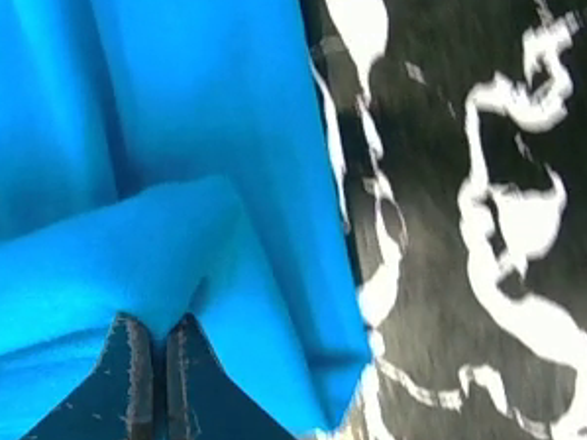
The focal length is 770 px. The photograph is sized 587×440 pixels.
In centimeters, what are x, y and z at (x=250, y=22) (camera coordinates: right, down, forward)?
(-1.1, -4.9, 19.2)

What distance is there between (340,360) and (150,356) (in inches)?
4.00

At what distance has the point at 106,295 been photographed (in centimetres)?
14.7

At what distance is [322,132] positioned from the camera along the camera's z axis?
0.201 meters

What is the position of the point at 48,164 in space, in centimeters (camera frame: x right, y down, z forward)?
(-7.0, -1.6, 21.2)

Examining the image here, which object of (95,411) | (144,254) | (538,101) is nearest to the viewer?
(95,411)

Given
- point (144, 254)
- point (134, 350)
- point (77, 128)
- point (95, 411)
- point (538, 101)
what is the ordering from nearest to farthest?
1. point (95, 411)
2. point (134, 350)
3. point (144, 254)
4. point (538, 101)
5. point (77, 128)

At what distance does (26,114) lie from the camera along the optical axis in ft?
0.696

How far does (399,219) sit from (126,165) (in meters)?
0.074

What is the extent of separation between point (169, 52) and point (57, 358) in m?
0.084

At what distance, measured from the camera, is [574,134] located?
18.3 cm

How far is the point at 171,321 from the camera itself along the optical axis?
140mm

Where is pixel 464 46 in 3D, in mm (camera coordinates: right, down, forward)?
(38, -40, 185)

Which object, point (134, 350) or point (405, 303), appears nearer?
point (134, 350)

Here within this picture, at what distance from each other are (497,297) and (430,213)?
2.6cm

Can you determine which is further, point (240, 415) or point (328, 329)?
point (328, 329)

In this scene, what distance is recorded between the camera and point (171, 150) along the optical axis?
20.3cm

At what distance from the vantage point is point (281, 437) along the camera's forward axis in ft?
0.287

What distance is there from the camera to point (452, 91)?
0.619 ft

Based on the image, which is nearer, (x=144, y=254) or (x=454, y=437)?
(x=144, y=254)

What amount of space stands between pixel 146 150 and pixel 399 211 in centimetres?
6.8

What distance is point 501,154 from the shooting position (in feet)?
0.619
